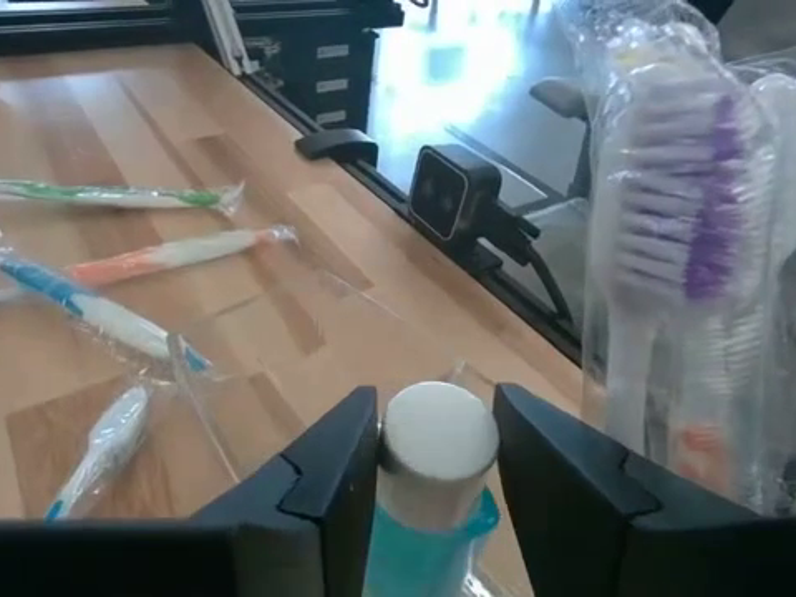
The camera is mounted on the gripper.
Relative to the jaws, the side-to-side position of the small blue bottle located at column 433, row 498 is 0.3 cm left.
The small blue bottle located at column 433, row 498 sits 9.0 cm from the camera.
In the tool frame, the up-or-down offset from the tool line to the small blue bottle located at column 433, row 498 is 0.6 cm down.
